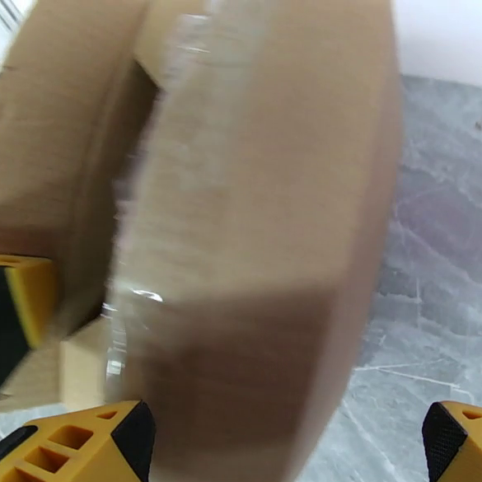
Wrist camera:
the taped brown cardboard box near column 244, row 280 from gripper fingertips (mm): 43
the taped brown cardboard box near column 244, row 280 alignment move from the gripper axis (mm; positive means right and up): (-13, 35)
